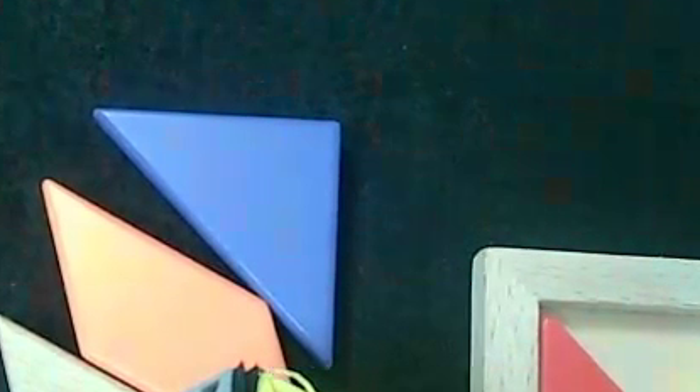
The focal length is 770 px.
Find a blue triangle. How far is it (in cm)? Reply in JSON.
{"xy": [254, 179], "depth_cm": 14.6}
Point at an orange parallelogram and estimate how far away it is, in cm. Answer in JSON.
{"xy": [163, 323], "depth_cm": 14.1}
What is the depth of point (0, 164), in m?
0.153
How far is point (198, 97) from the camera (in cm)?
15.7
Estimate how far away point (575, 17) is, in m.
0.164
